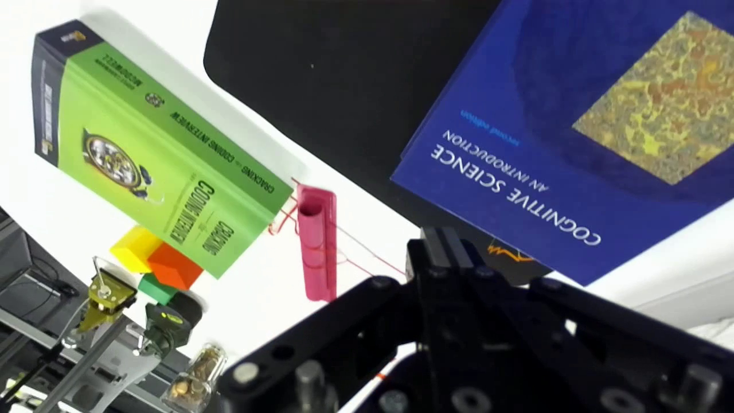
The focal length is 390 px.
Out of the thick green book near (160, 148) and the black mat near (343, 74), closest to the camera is the black mat.
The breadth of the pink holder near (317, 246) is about 41 mm.
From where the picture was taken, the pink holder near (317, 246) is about 424 mm away.
